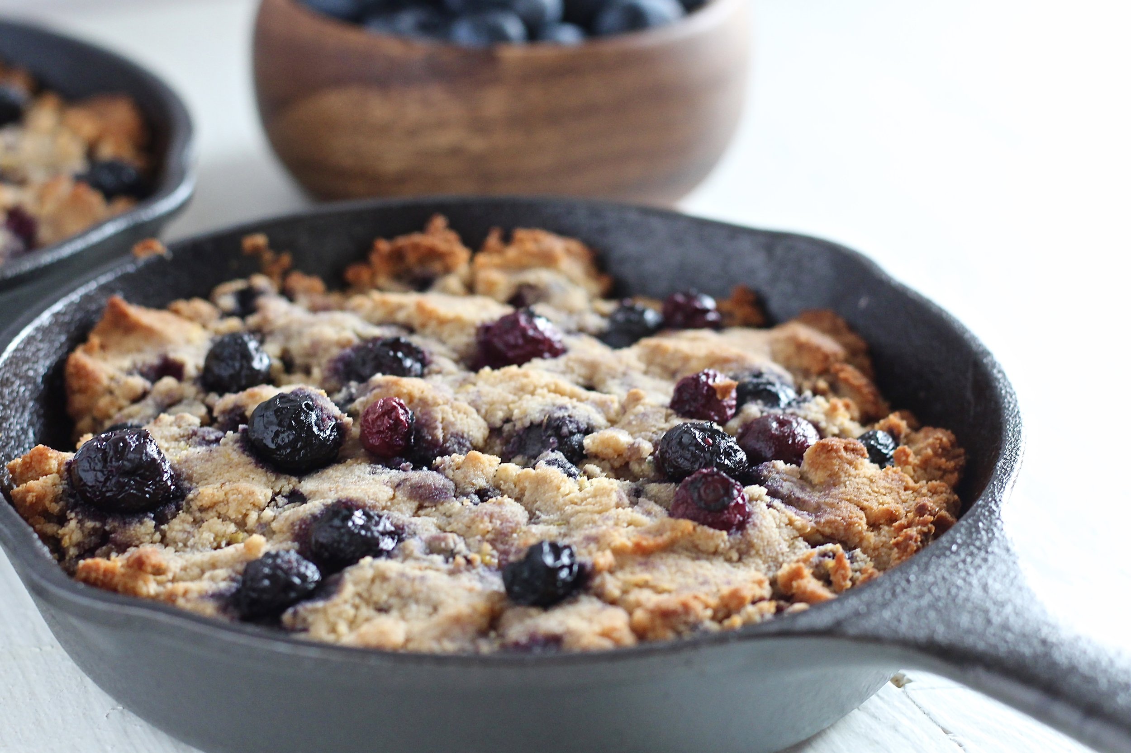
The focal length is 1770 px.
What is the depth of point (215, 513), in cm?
25.7
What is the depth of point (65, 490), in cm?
25.9
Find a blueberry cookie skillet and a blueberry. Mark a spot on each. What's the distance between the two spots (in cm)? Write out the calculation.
Blueberry cookie skillet: pixel (483, 454), depth ≈ 27.1 cm
Blueberry: pixel (123, 472), depth ≈ 25.4 cm
Gap across the image ≈ 5.1 cm
Depth gap = 27.1 - 25.4 = 1.7 cm
Distance = sqrt(gap across the image^2 + depth gap^2) = sqrt(5.1^2 + 1.7^2) = 5.4 cm
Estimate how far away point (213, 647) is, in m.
0.217
